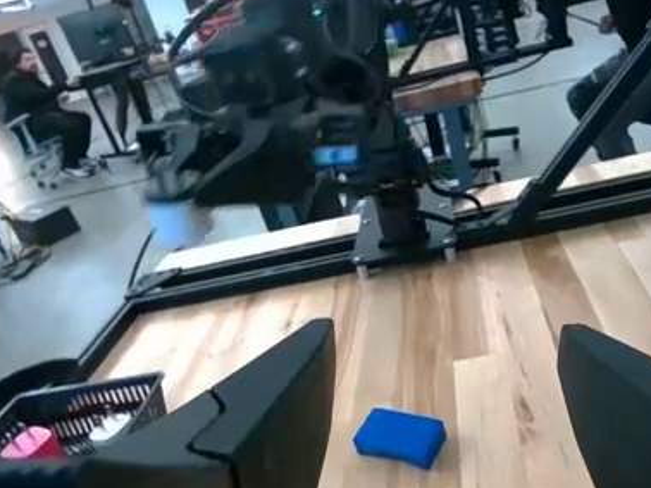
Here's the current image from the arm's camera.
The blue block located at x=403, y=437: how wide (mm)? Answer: 35
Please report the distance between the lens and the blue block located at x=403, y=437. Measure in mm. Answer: 405
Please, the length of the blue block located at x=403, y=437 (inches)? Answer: 2.5
